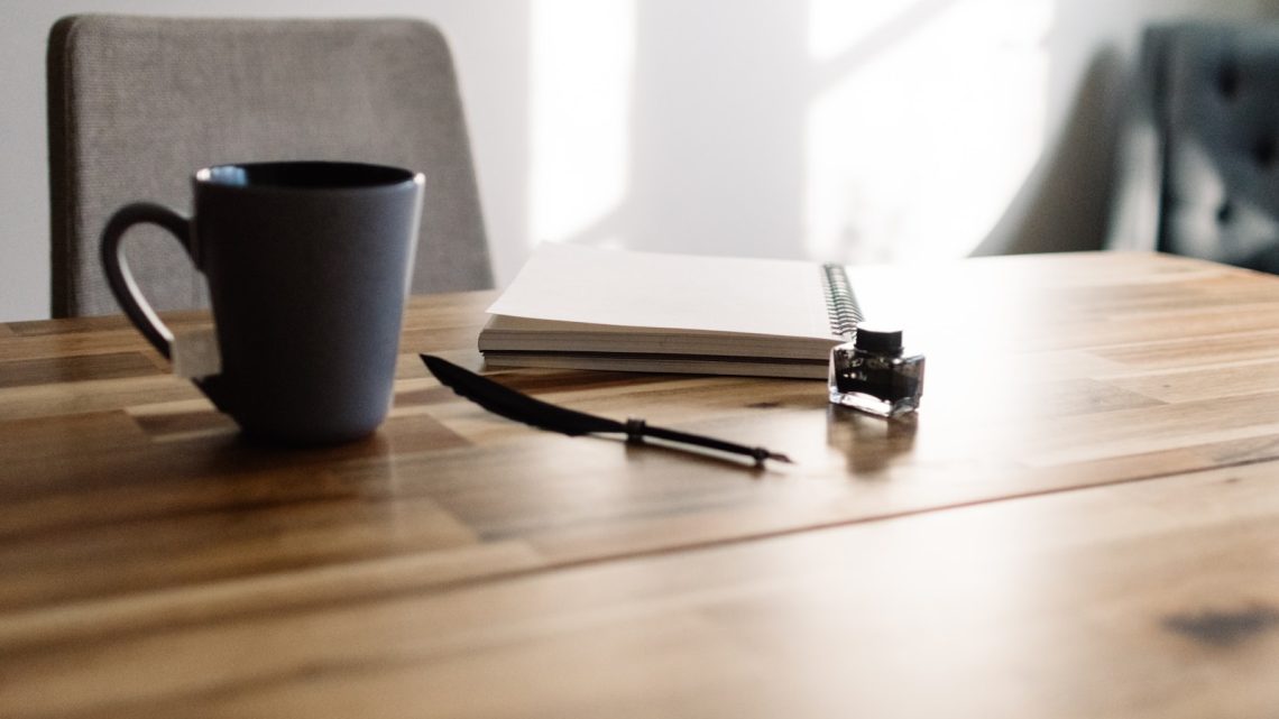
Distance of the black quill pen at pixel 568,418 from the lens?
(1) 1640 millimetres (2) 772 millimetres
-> 2
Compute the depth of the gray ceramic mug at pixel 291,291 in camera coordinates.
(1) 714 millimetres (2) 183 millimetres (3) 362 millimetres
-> 1
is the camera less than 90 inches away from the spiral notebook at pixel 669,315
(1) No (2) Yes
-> 2
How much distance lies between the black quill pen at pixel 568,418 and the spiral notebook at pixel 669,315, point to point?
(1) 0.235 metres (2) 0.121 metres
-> 2
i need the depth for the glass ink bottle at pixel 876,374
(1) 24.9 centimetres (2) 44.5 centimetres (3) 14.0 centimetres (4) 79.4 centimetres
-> 4
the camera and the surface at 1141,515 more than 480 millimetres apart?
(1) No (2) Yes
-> 2
